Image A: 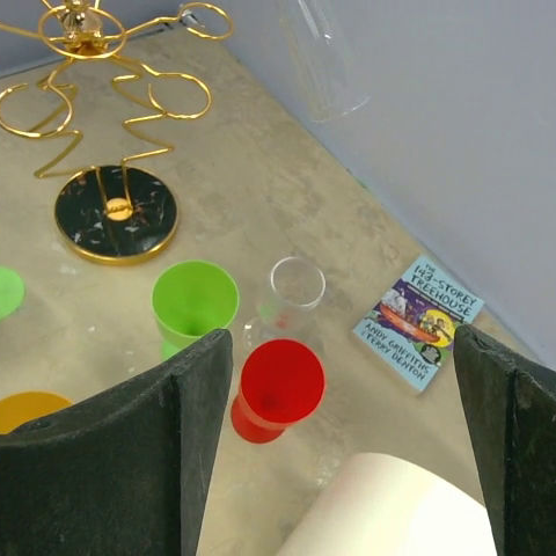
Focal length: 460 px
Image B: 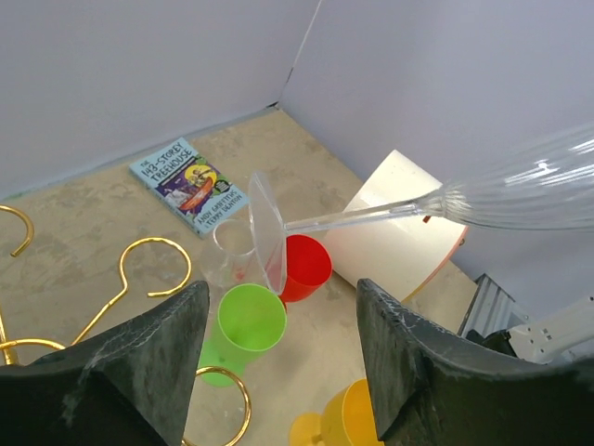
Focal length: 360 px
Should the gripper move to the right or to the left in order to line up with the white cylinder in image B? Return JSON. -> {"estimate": "right"}
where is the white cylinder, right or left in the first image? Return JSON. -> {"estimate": "right"}
